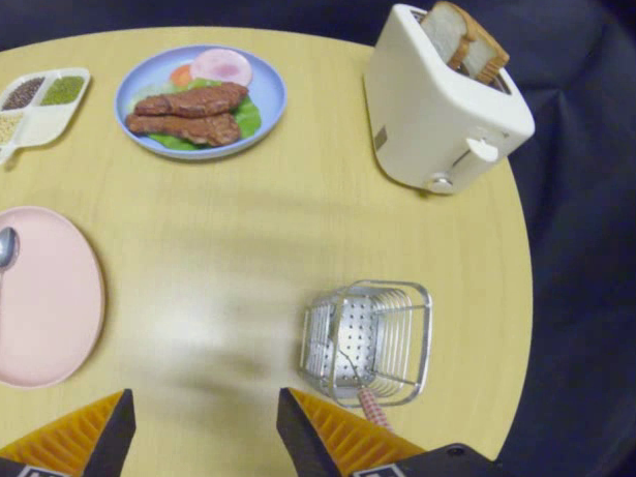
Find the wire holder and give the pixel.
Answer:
(370, 339)

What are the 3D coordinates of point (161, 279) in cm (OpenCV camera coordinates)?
(-15.1, 4.6, 29.7)

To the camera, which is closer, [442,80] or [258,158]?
[442,80]

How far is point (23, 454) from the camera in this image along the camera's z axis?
0.048 m

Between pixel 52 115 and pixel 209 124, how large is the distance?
22.3cm

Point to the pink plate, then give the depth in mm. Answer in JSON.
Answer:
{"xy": [51, 308], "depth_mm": 247}

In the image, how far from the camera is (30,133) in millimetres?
285

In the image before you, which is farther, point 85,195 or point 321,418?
point 85,195

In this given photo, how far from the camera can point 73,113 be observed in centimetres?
32.3

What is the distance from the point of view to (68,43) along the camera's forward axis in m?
0.358

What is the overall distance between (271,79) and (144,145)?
0.192 metres

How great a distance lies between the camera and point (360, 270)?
1.141 ft

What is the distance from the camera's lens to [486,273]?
387mm

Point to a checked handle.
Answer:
(373, 408)

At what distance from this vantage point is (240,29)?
1.435 ft

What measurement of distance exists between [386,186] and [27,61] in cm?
62.9

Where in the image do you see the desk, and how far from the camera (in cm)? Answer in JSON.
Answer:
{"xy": [205, 289], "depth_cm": 30.5}

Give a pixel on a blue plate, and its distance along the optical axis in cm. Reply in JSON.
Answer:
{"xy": [267, 97], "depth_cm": 38.0}

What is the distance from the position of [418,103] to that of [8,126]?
49.9 cm

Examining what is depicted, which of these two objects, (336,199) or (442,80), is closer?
(442,80)

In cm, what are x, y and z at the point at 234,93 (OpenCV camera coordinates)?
(-8.4, -19.4, 34.5)

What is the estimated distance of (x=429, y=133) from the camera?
29.3cm

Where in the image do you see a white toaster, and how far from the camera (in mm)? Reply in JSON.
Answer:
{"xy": [438, 118], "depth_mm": 271}
